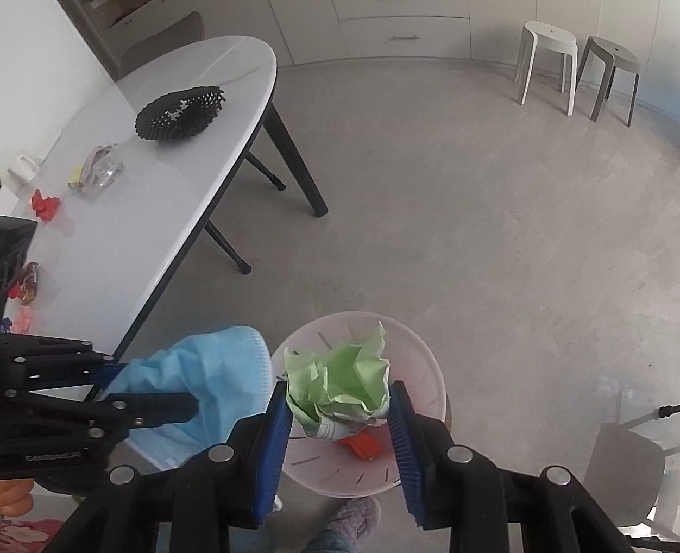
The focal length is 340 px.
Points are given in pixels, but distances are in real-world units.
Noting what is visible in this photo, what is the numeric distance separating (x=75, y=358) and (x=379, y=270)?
98.3 cm

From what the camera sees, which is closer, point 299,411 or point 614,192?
point 299,411

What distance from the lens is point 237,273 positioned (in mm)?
1220

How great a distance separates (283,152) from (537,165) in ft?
3.340

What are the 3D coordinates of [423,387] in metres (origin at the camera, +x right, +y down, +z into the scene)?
(0.115, 0.150, 0.433)

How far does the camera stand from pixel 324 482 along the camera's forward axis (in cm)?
38.3

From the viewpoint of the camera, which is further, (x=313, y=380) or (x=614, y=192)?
(x=614, y=192)

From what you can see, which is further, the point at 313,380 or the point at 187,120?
the point at 187,120

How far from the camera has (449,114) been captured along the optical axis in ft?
4.689

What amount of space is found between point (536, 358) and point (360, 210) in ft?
2.606

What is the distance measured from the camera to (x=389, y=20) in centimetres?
156.5

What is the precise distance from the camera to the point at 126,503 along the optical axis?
0.049m

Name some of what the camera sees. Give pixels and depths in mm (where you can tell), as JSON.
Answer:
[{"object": "clear wrapper", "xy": [101, 170]}, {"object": "blue mask", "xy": [208, 379]}, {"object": "black spiky bowl", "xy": [180, 113], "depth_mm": 354}, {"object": "green paper ball", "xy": [339, 385], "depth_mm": 102}, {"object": "fuzzy grey slipper", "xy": [352, 515], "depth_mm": 688}, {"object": "red scrap", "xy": [45, 204]}]

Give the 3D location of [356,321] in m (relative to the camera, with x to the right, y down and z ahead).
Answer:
(0.022, 0.063, 0.465)

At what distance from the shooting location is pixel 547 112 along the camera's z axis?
1.337 metres

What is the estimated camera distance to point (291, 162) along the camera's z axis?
3.325 feet

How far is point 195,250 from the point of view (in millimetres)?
1339

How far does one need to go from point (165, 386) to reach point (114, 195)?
1.226 feet
